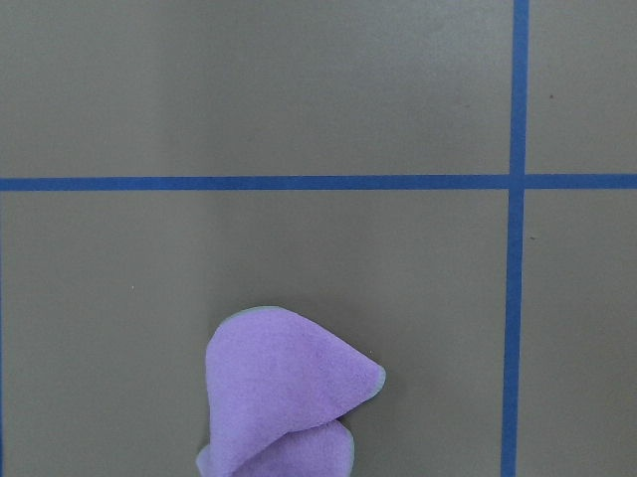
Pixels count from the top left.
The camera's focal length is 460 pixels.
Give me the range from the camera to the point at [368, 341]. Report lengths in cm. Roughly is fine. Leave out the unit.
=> 33
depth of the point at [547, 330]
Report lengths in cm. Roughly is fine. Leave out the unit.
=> 31
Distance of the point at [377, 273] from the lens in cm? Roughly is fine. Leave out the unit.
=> 32
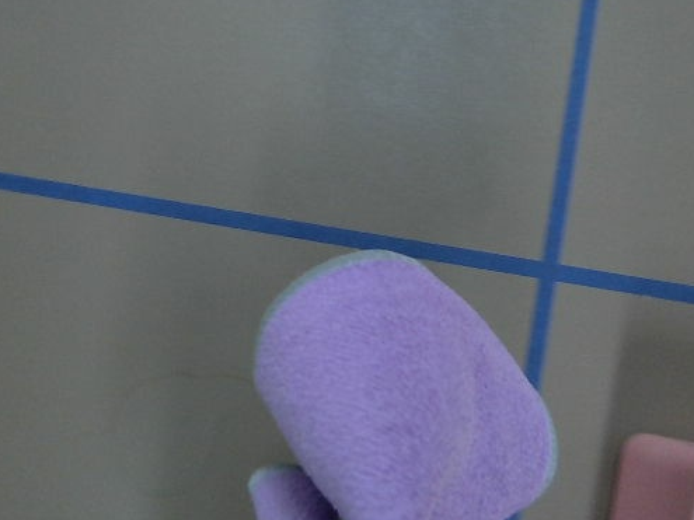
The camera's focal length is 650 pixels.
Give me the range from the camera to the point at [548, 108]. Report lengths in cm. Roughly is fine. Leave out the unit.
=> 38
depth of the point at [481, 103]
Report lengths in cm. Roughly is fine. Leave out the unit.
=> 38
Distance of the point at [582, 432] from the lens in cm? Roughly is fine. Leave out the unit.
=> 37
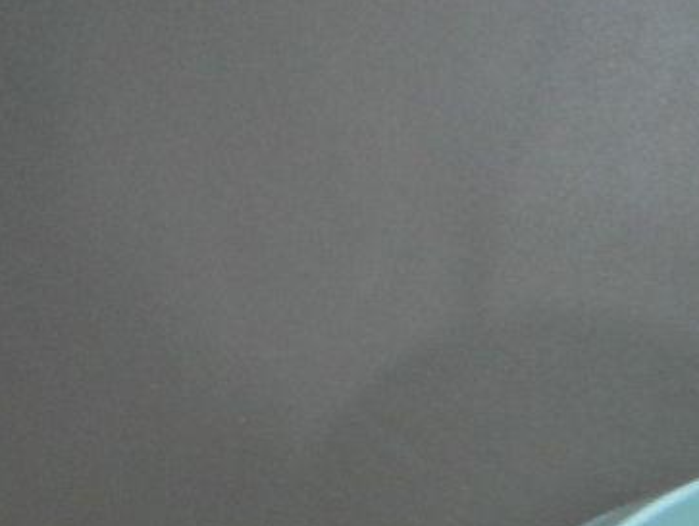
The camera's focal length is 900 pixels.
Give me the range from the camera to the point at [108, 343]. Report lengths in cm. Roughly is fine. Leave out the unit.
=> 18
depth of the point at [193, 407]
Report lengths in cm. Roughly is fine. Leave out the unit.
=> 18
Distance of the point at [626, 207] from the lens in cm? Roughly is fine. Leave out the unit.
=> 19
